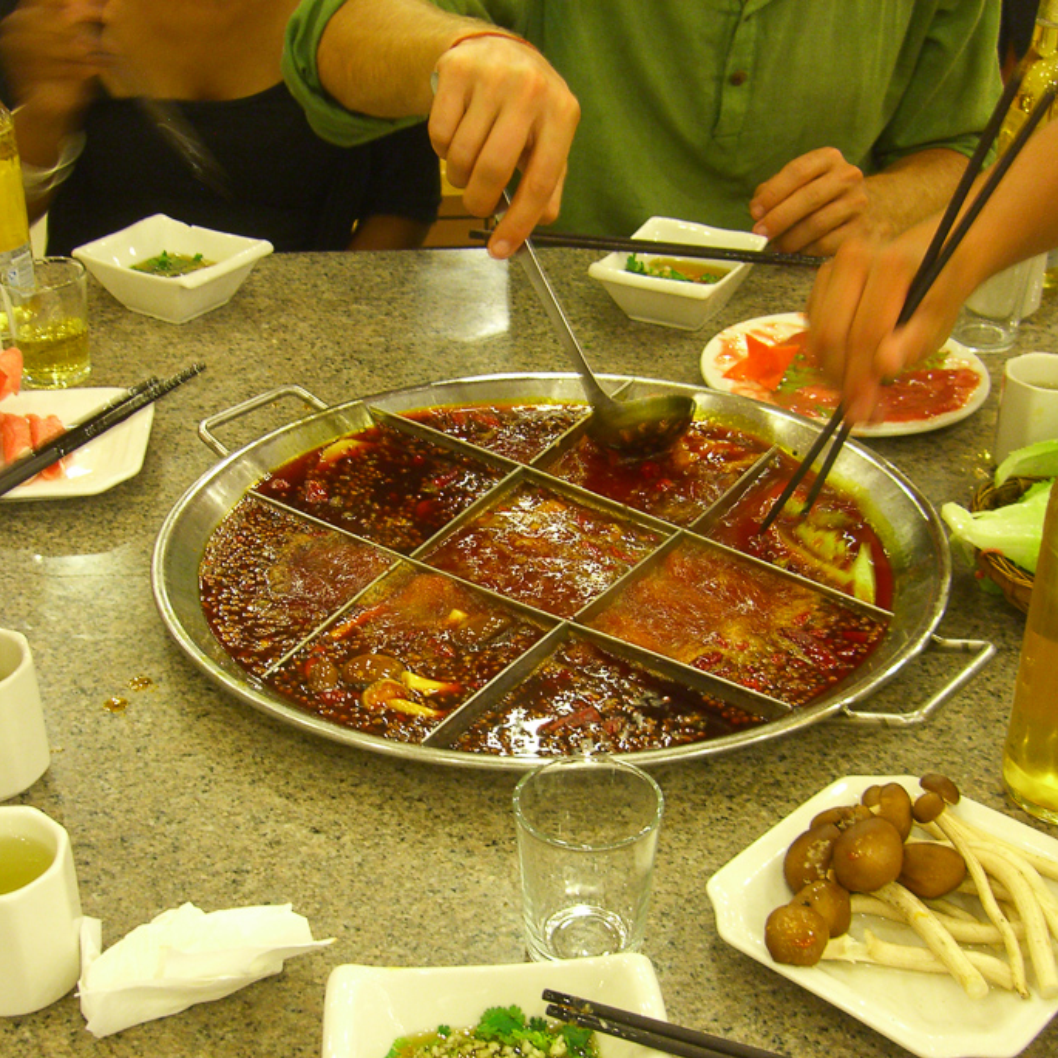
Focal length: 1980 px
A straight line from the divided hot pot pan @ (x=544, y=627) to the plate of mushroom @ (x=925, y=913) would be 271 mm long.
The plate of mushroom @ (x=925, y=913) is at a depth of 759 mm.
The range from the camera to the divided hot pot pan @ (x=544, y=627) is 965 mm.
